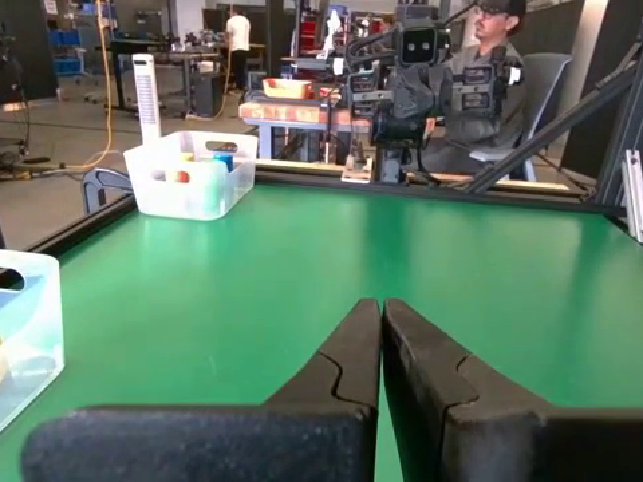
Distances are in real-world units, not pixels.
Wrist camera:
point 93,253 distance from point 219,151: 256 mm
point 304,256 depth (from camera): 508 mm
point 219,151 depth (from camera): 678 mm
farthest of point 103,27 and point 93,253: point 103,27
